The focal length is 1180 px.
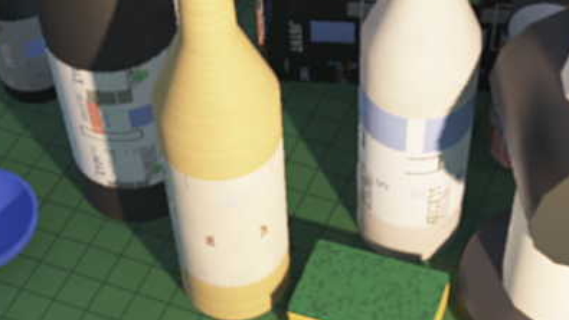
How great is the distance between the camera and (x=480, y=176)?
902 mm

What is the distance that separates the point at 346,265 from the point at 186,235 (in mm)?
116

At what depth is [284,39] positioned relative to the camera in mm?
940

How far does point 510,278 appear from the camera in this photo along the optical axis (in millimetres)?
775

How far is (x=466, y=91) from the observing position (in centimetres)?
73.6

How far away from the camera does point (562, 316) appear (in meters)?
0.758

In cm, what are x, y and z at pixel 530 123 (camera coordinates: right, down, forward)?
(13.9, -2.1, 66.0)

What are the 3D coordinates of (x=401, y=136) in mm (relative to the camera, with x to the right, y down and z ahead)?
(75, -15, 754)

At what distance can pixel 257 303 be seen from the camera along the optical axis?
815 millimetres

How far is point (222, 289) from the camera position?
0.797 meters

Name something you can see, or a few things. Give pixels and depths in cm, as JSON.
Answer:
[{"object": "bottle", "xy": [219, 140], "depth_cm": 68.4}, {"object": "sponge", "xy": [369, 304], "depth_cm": 78.9}]

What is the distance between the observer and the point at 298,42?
941 millimetres
